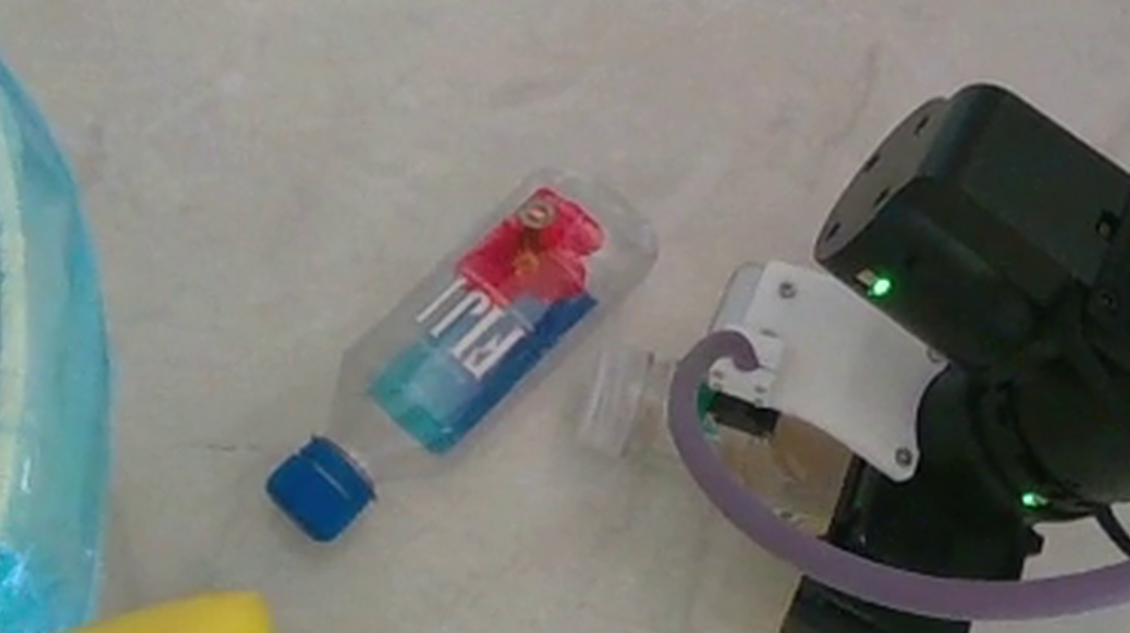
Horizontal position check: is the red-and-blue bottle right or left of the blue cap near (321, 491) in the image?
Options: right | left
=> right
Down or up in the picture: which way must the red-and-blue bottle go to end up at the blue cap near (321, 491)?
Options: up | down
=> down
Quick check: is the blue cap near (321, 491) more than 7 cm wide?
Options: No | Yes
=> No
